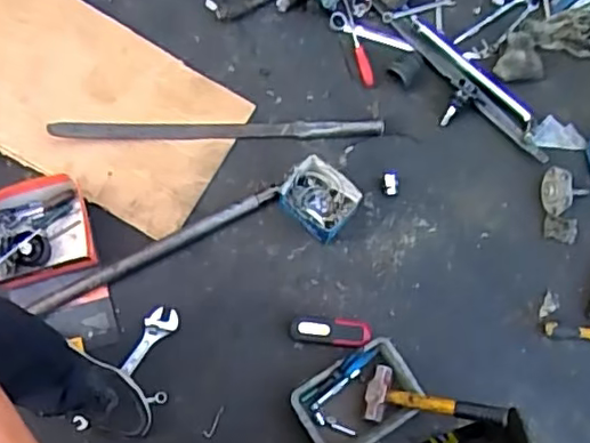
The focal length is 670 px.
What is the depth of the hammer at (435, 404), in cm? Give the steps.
Edge pixels: (364, 406), (509, 409)
True span parallel to the image plane ≈ 29.1 cm
Span in pixels = √((509 − 364)² + (409 − 406)²) = 145 px
Distance from the camera = focal length × true span / span in pixels = 670 × 29.1 / 145 = 134.5 cm
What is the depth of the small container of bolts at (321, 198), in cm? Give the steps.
Edge pixels: (290, 172), (348, 221)
True span parallel to the image plane ≈ 16.4 cm
Span in pixels = √((348 − 290)² + (221 − 172)²) = 76 px
Distance from the camera = focal length × true span / span in pixels = 670 × 16.4 / 76 = 144.6 cm
